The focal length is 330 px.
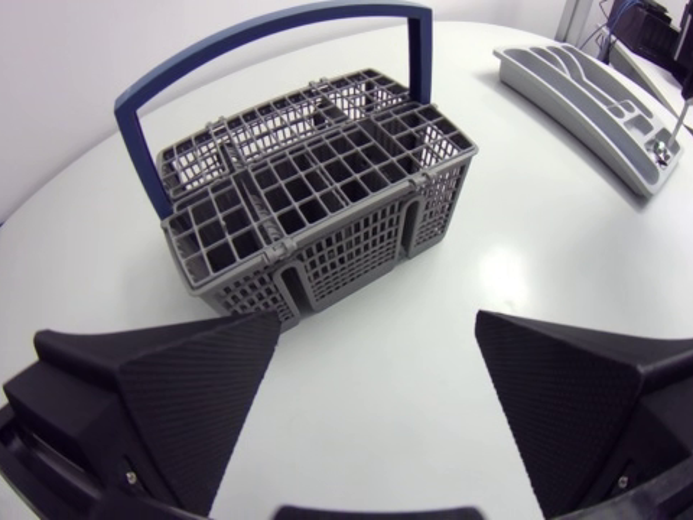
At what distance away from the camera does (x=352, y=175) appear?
0.670 ft

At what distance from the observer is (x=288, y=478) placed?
0.710 feet

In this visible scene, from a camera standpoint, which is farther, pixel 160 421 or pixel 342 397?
pixel 342 397

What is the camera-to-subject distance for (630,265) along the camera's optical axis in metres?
0.284

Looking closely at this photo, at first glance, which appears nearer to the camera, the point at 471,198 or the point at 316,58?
the point at 471,198

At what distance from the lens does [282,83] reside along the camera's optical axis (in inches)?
19.09

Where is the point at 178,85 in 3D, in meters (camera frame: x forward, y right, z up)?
(0.492, -0.324, 0.314)

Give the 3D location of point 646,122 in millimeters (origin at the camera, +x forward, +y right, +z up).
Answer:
(378, 559, 251)

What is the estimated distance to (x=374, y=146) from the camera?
0.718 ft

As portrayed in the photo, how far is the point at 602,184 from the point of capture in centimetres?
34.7

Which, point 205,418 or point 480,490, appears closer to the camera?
point 205,418

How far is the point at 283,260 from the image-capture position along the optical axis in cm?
19.7

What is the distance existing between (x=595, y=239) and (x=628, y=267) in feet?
0.192

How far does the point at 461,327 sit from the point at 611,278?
19.8cm

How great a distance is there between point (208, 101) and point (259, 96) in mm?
94

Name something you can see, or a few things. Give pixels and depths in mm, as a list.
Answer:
- basket (314, 202): 199 mm

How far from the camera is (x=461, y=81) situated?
47.1 centimetres

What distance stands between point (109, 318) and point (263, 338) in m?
0.309
